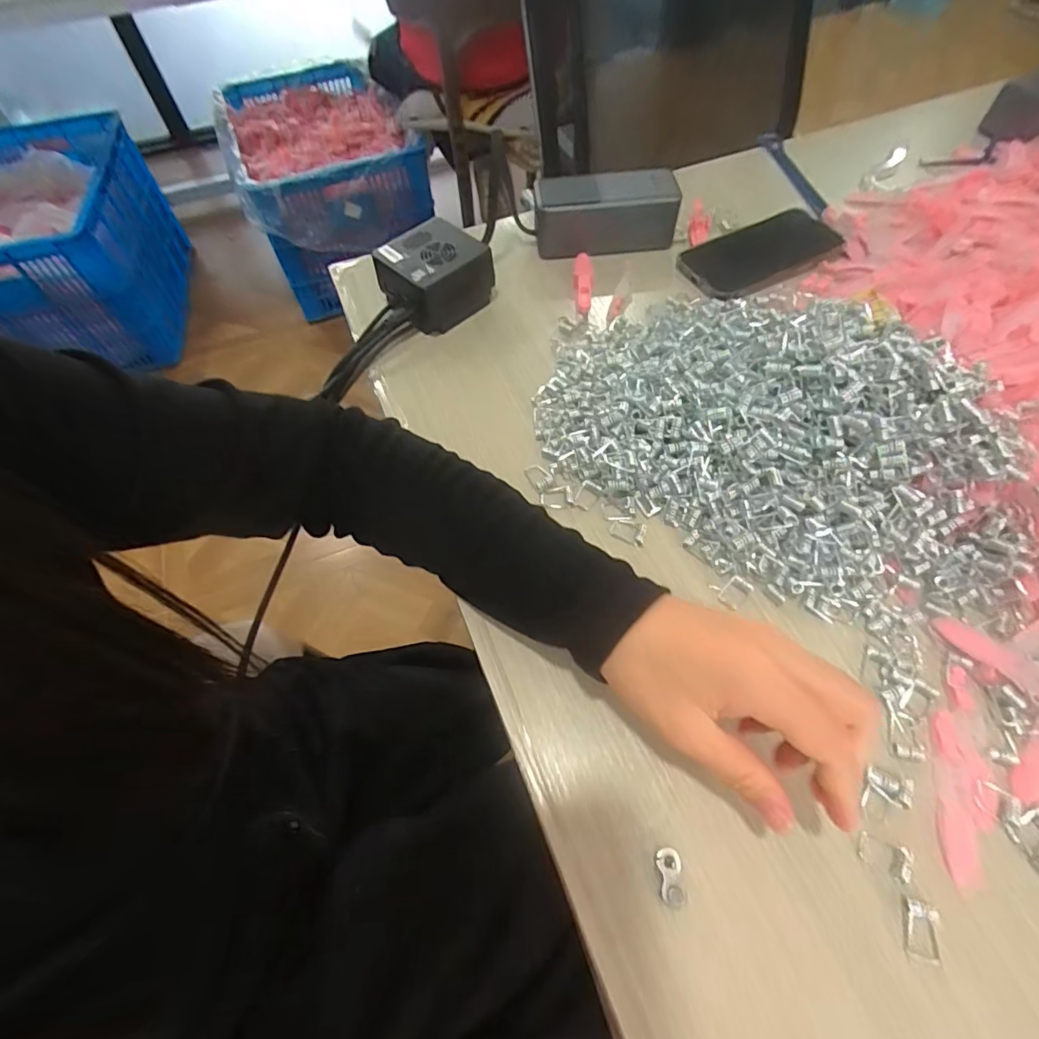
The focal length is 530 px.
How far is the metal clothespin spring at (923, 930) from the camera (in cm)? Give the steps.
Edges: (918, 899), (920, 961)
Physical size across the line of sight: about 2.8 cm
Apparent size = sqrt((920 - 918)^2 + (961 - 899)^2) = 62 px
Depth = focal length * physical size / apparent size = 530 * 2.8 / 62 = 23.9 cm
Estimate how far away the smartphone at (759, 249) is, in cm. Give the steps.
Edges: (690, 282), (832, 228)
Physical size across the line of sight: about 13.8 cm
Apparent size = sqrt((832 - 690)^2 + (282 - 228)^2) = 152 px
Depth = focal length * physical size / apparent size = 530 * 13.8 / 152 = 48.1 cm
